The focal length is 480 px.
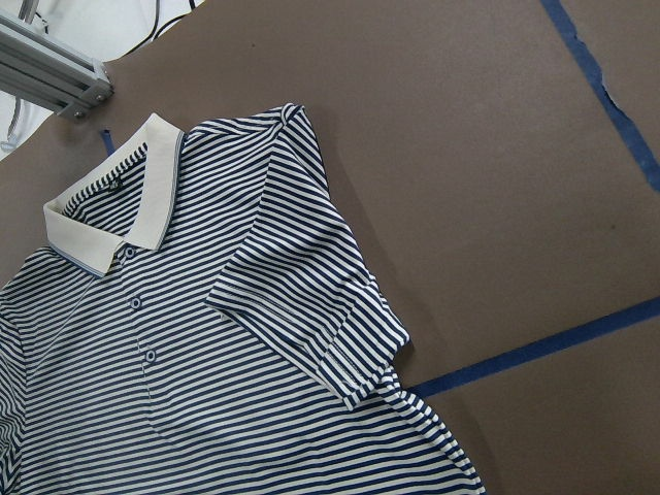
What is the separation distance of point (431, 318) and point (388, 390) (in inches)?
2.27

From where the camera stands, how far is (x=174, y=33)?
0.472m

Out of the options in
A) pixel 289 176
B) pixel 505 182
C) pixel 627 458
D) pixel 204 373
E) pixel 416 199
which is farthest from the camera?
pixel 204 373

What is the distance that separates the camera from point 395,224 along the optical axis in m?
0.352

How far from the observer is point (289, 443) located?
0.356 metres

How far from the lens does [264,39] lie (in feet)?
1.396

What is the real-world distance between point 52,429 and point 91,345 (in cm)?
9.2

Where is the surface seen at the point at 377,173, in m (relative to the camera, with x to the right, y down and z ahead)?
(0.035, -0.055, 0.363)

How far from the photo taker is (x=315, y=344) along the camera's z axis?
353 mm

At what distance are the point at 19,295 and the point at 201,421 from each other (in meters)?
0.267

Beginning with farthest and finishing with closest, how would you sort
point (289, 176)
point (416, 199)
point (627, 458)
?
1. point (289, 176)
2. point (416, 199)
3. point (627, 458)

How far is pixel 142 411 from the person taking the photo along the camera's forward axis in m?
0.419

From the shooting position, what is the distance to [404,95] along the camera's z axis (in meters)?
0.363

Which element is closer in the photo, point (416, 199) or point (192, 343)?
point (416, 199)

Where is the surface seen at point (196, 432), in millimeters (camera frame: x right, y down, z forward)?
(-111, 153, 391)

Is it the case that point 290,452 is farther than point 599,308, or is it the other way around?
point 290,452

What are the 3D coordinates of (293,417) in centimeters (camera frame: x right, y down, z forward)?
(-2.9, 12.9, 35.8)

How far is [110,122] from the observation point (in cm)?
49.1

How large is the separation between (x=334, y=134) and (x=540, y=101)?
15.2cm

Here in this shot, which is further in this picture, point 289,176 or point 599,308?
point 289,176

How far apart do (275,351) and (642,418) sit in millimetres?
244

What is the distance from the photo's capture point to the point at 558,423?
0.954 ft

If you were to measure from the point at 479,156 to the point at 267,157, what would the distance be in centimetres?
17.1
